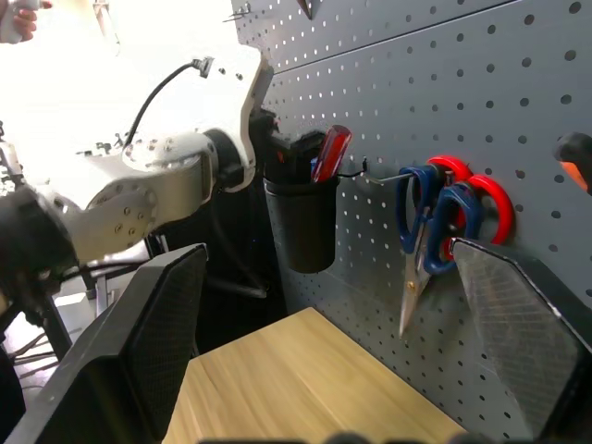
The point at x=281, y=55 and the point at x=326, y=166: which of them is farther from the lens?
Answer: the point at x=281, y=55
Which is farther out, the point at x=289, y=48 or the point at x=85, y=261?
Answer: the point at x=289, y=48
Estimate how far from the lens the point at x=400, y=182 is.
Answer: approx. 31.4 cm
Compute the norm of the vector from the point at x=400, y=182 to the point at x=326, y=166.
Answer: approx. 7.8 cm
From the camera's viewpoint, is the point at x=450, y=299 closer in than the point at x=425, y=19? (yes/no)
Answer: no
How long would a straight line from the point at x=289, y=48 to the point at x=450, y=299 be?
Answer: approx. 35.5 cm
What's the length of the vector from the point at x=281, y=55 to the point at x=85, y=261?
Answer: approx. 37.6 cm
